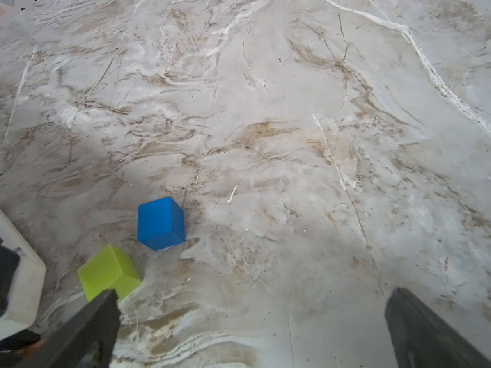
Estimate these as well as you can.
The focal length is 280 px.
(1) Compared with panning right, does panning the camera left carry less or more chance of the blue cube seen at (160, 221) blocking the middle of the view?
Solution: more
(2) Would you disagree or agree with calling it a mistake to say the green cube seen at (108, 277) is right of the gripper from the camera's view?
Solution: agree
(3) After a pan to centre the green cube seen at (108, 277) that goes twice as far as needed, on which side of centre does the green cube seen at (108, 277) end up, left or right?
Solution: right
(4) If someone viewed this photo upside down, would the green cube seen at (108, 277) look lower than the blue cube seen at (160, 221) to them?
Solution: no
